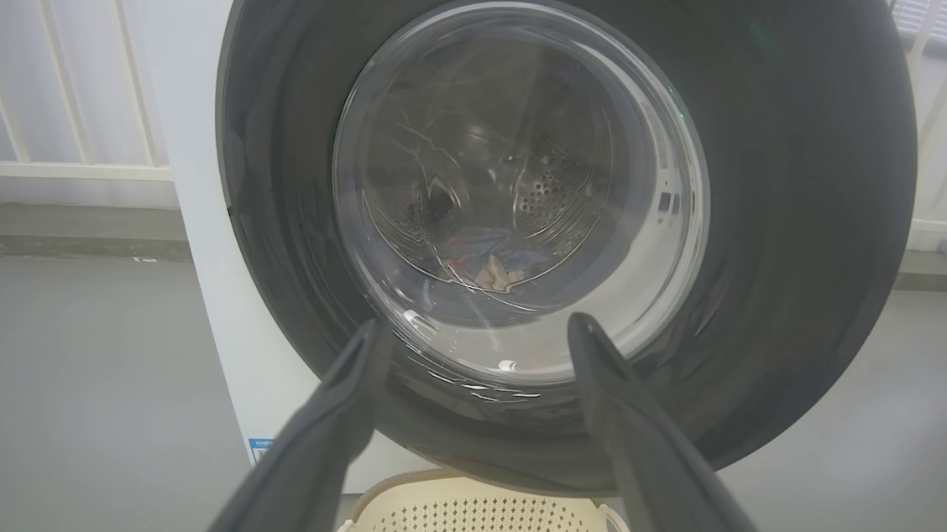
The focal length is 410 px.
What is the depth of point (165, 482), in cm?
55.8
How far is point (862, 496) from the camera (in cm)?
61.2
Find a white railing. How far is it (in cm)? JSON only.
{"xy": [145, 169], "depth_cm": 107.1}
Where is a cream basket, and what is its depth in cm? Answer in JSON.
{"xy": [433, 519], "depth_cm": 47.4}
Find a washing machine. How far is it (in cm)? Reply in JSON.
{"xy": [407, 171], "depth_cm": 39.6}
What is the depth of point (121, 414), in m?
0.657
